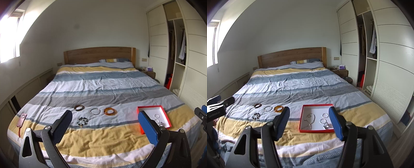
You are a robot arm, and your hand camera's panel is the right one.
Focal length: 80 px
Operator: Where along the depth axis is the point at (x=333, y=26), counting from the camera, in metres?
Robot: Looks like 1.694 metres.
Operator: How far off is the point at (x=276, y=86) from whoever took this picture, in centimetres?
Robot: I'd say 96.3 centimetres.
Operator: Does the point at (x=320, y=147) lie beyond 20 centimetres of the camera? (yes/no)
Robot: Yes.
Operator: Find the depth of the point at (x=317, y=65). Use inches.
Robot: Estimated at 68.2 inches.
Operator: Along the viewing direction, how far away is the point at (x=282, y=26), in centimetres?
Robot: Roughly 157.0 centimetres from the viewpoint.
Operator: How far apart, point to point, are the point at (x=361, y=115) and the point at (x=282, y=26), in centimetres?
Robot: It comes to 237.6 centimetres.
